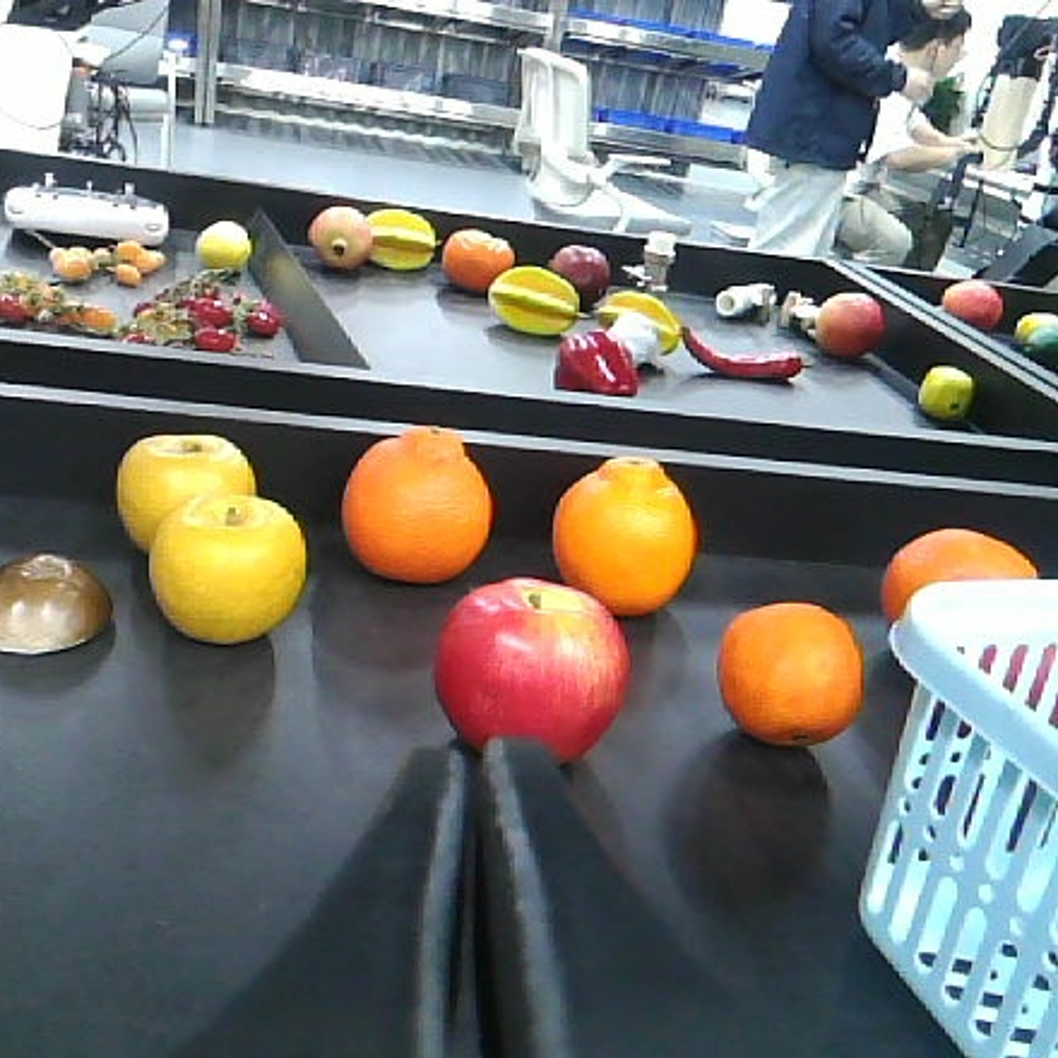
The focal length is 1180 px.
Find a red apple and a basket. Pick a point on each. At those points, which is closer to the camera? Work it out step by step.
Red apple: at (852, 323), depth ≈ 144.1 cm
Basket: at (1049, 890), depth ≈ 41.2 cm
Compare the depths: 41.2 < 144.1
Closer: basket
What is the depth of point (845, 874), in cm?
55.6
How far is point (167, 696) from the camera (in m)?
0.594
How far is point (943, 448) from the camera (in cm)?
100.4
